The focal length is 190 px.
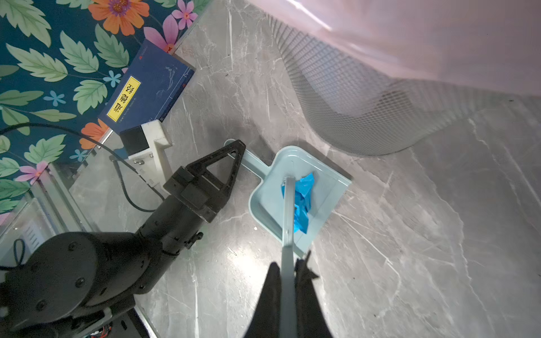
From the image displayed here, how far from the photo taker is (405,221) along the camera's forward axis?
0.854 feet

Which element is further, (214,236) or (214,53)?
(214,53)

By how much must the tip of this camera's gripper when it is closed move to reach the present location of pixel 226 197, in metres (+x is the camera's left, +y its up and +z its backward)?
(0.071, 0.010, -0.149)

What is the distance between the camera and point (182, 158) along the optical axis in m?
0.355

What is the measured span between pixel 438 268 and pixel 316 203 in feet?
0.554

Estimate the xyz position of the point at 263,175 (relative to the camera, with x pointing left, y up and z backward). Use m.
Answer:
(0.031, -0.017, -0.295)

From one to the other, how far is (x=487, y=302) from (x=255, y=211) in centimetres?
30.8

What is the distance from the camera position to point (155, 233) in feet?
0.708

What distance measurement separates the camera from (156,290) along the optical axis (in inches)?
12.51

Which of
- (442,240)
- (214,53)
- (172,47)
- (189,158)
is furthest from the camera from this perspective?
(172,47)

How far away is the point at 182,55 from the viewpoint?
401 millimetres

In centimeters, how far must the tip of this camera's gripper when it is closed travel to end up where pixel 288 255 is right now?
1.0

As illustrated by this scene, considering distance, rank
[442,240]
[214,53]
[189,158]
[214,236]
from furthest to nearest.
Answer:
[214,53], [189,158], [214,236], [442,240]

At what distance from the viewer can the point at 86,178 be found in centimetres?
39.6

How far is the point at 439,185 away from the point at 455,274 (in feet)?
0.345

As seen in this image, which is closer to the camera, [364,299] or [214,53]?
[364,299]

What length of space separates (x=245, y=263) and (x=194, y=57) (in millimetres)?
386

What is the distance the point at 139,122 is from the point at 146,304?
0.309m

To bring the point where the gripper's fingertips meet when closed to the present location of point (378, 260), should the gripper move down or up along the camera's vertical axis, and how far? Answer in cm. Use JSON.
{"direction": "down", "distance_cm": 7.4}

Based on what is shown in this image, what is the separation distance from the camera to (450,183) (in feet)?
0.844

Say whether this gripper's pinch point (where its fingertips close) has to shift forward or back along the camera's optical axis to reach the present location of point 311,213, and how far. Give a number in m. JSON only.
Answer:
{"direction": "forward", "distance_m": 0.193}

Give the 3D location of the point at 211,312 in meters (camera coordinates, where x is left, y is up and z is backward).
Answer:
(0.112, -0.217, -0.293)

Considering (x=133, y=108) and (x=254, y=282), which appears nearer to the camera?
(x=254, y=282)

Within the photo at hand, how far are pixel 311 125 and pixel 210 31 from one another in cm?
29.7

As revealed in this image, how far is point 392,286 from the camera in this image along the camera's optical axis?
25.0cm

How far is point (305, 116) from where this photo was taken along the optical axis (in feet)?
0.992

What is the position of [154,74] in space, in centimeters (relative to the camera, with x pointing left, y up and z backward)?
(26.5, 17.1, -38.9)
